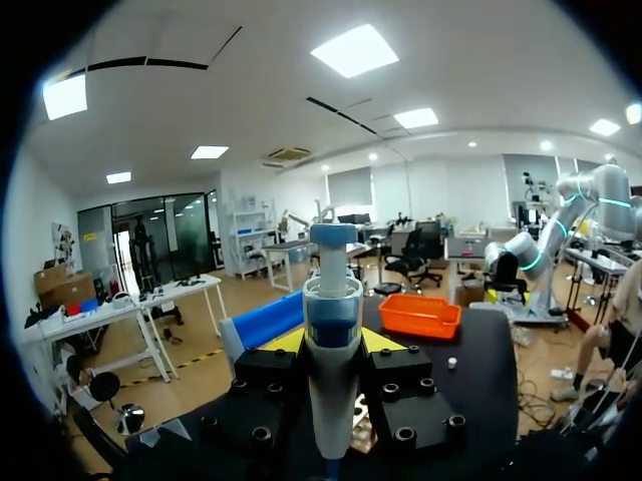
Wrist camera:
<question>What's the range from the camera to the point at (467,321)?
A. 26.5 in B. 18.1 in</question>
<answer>A.</answer>
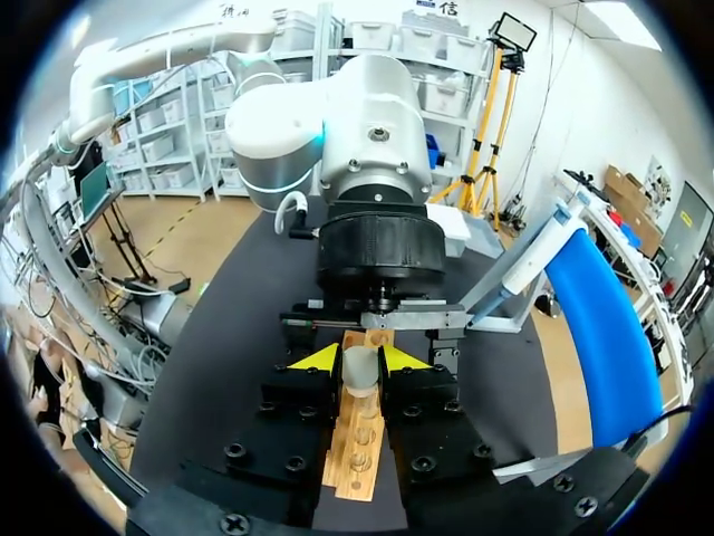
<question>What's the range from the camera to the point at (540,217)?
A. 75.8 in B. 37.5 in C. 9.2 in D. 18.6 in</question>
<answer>C.</answer>
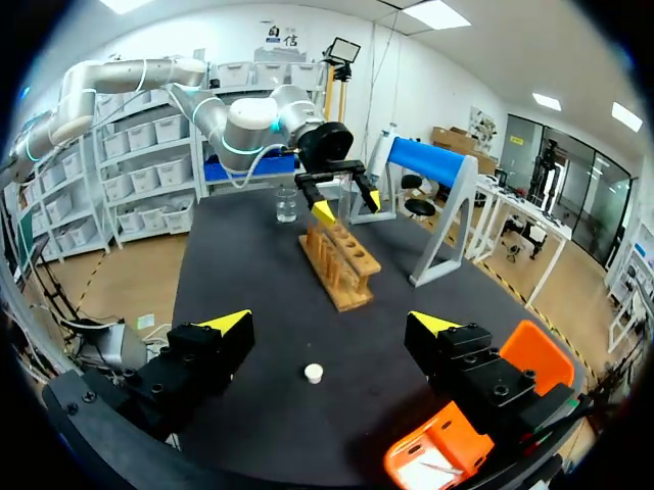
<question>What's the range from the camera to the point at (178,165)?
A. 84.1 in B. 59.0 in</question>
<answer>B.</answer>
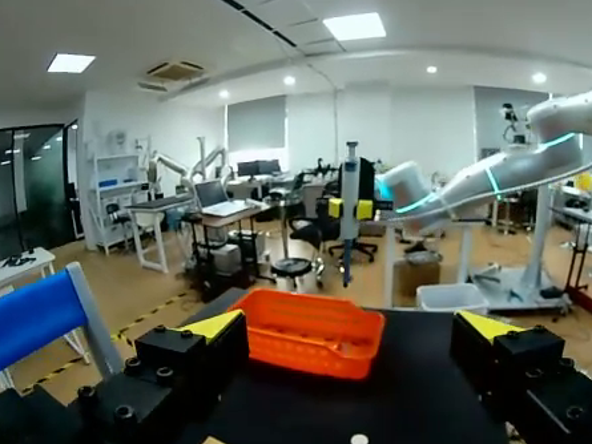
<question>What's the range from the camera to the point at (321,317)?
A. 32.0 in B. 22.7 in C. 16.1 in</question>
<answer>B.</answer>
